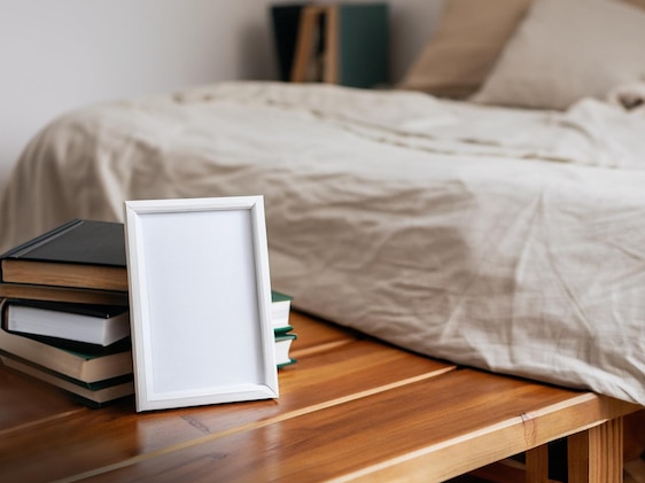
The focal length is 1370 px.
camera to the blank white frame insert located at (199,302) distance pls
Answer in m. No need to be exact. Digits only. 1.4
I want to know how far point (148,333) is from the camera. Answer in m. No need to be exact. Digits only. 1.4
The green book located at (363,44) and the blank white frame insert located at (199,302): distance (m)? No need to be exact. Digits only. 2.2
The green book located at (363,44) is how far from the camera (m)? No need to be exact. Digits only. 3.5
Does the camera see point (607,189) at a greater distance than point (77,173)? no
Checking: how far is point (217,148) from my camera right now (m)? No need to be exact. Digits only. 2.0
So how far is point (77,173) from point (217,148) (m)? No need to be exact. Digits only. 0.3
